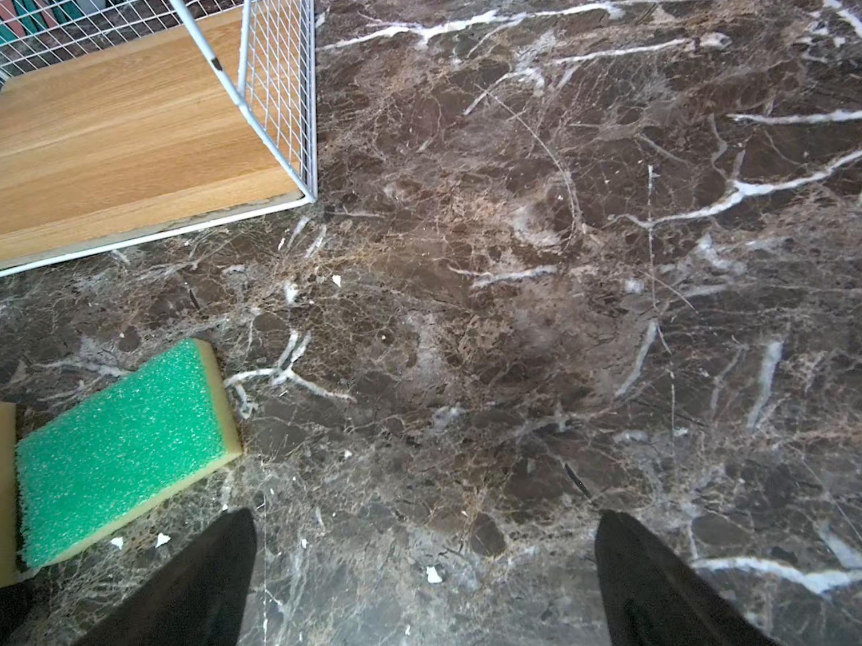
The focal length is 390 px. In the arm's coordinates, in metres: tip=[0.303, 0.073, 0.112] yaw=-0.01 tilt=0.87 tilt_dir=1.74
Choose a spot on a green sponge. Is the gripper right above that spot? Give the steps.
Green sponge: at (150, 435)
Going straight down, the gripper lands at: (460, 507)
Error right in the image ≈ -0.167 m
Error up in the image ≈ 0.034 m
Image right, in the arm's axes = (cos(yaw), sin(yaw)) = (cos(-0.01), sin(-0.01)) = (1.000, -0.010)
Image up, in the arm's axes = (-sin(yaw), cos(yaw)) = (0.010, 1.000)
Move = error right × image right + error up × image up = -0.167 × (1.000, -0.010) + 0.034 × (0.010, 1.000) = (-0.167, 0.036) m
Goal = tip + move = (0.303, 0.073) + (-0.167, 0.036) = (0.136, 0.109) m
Length of the move = √((-0.167)² + 0.036²) = 0.171 m
Lined up (within 0.02 m)? 0.171 ≥ 0.02, so no
